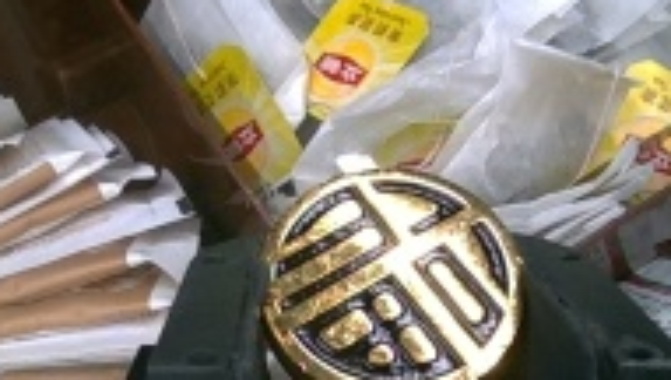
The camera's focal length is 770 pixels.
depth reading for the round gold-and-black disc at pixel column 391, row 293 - 9 centimetres
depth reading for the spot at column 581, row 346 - 8 centimetres
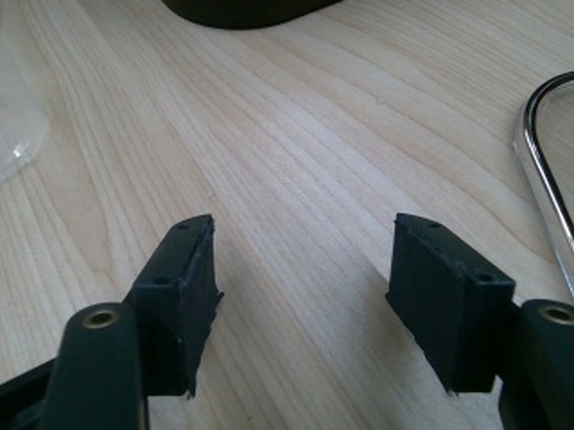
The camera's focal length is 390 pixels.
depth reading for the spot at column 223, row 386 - 9 centimetres
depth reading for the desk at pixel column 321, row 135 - 14 centimetres
